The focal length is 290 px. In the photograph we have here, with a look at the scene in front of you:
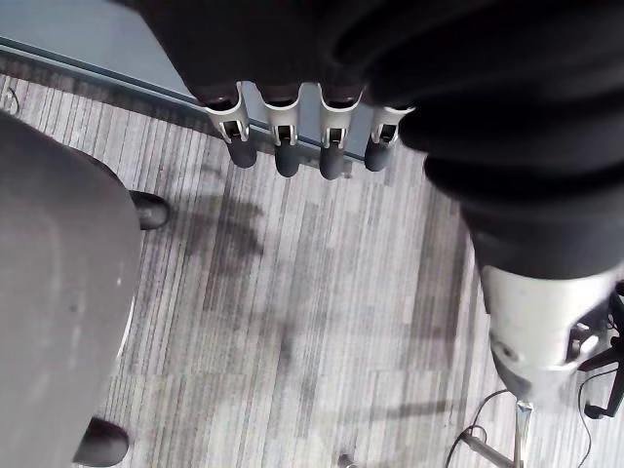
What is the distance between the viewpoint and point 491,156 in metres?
0.066

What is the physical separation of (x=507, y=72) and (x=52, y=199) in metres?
0.178

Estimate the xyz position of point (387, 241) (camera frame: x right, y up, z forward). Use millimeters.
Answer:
(174, 3, 779)

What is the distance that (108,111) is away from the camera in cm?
53.7

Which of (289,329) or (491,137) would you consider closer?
(491,137)

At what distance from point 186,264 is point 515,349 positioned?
0.583m

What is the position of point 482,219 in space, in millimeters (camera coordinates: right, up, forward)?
(45, 6, 84)

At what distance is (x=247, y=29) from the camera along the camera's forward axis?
2.72 inches

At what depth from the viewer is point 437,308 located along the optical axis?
847 millimetres

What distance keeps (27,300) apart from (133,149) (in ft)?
1.705

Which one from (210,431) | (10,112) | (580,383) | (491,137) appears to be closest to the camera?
(491,137)

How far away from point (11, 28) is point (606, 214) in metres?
0.621

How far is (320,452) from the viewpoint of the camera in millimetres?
707

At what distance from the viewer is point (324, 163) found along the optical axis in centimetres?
16.8

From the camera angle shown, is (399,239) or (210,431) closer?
(210,431)

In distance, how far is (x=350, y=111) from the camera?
5.21 inches

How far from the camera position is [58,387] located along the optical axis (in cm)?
14.8

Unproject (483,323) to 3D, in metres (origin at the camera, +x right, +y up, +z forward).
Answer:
(0.499, -0.250, 0.922)

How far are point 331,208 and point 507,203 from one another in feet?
2.117

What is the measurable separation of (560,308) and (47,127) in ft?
2.339

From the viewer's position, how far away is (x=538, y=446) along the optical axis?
1.041 meters

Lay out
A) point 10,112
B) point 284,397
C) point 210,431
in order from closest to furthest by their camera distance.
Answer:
1. point 10,112
2. point 210,431
3. point 284,397

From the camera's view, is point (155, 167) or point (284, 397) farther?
point (284, 397)
